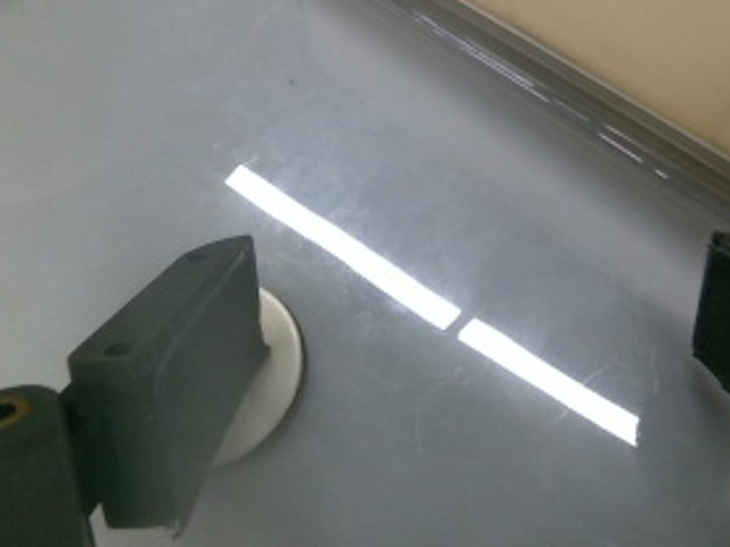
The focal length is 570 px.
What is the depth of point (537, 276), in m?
0.115
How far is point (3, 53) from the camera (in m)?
0.152
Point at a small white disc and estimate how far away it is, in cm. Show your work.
Location: (270, 372)
Edges: (249, 452), (287, 310)
Size in pixels = √((287 − 249)² + (452 − 310)²) = 147 px
Actual size ≈ 2.6 cm
Depth = focal length × actual size ÷ size in pixels = 570 × 2.6 ÷ 147 = 10.1 cm
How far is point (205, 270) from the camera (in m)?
0.076
